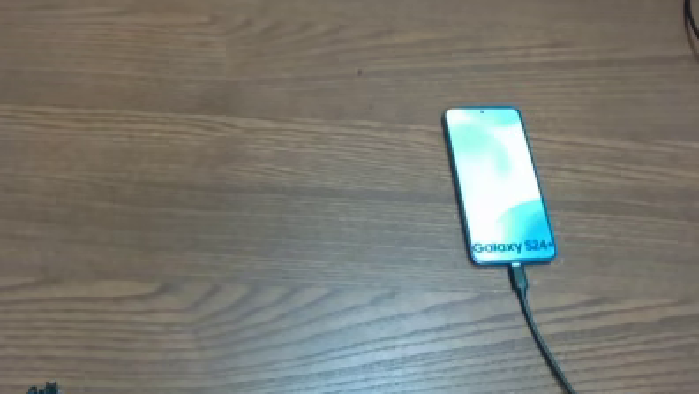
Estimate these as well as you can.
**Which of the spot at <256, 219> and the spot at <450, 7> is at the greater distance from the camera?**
spot at <450, 7>

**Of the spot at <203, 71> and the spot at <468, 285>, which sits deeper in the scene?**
spot at <203, 71>

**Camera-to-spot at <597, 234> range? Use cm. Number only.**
50.9

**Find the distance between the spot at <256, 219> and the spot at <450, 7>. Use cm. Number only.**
32.4

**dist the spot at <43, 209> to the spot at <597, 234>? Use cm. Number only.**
47.0

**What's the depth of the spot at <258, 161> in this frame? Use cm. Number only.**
50.3

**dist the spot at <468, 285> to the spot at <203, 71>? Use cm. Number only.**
31.1

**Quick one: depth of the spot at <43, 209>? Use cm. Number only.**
45.8

